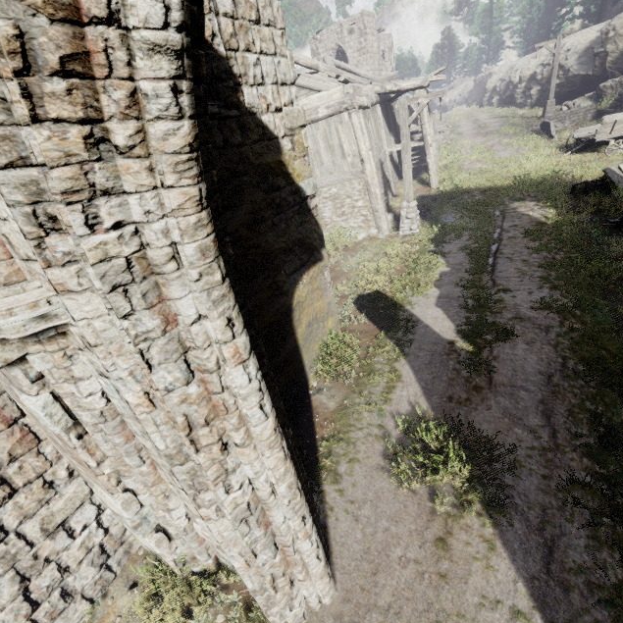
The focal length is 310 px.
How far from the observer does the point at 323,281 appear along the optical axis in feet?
25.1

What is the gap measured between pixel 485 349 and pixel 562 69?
31.8 m

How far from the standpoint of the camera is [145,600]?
4.70m

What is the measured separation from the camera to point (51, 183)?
4.91 feet

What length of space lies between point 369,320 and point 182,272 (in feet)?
24.7

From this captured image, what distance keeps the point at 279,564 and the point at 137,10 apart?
4501 millimetres

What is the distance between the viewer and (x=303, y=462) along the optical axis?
595 centimetres

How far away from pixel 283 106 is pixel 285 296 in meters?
3.55

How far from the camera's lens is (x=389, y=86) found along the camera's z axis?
15.1 m

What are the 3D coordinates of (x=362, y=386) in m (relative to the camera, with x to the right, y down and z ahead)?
(1.16, 1.69, 7.11)

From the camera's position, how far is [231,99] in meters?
4.75

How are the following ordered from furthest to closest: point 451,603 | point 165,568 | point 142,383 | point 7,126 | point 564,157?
point 564,157, point 165,568, point 451,603, point 142,383, point 7,126

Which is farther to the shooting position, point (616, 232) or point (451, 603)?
point (616, 232)

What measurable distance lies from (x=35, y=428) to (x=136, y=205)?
423 centimetres

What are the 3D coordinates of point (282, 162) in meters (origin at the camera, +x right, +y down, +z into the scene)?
(-0.55, -2.82, 5.93)

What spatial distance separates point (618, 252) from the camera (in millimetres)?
8711

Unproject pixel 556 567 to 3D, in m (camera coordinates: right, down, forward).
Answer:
(3.07, 3.20, 3.92)

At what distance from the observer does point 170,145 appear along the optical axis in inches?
61.0

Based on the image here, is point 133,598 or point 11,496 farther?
point 133,598

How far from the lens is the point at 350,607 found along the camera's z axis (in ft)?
13.4

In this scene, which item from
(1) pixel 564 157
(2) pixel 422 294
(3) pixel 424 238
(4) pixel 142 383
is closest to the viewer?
(4) pixel 142 383

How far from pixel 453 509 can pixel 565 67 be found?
35.2 metres

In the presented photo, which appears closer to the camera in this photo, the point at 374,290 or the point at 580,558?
the point at 580,558
